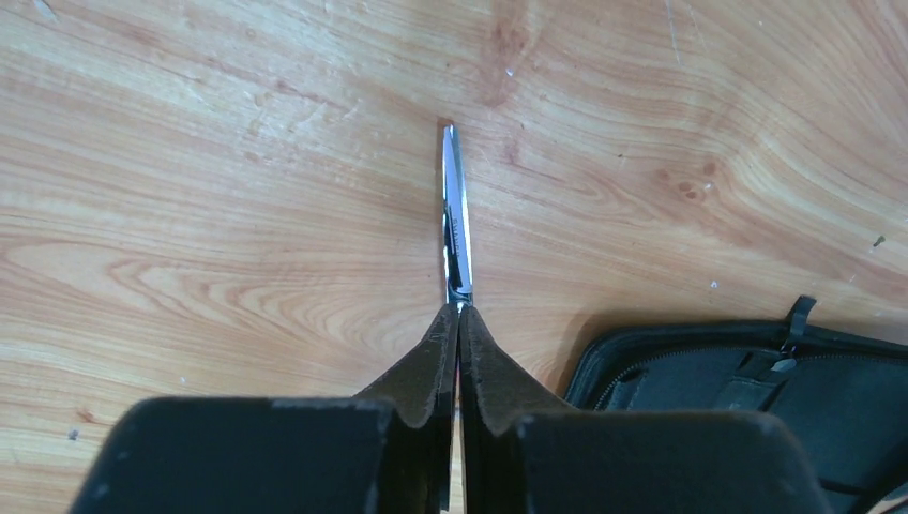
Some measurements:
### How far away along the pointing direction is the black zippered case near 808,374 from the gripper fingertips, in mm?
22

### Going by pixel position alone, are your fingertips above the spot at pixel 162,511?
yes

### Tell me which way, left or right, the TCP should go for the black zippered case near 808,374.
right

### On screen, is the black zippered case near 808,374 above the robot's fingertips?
no

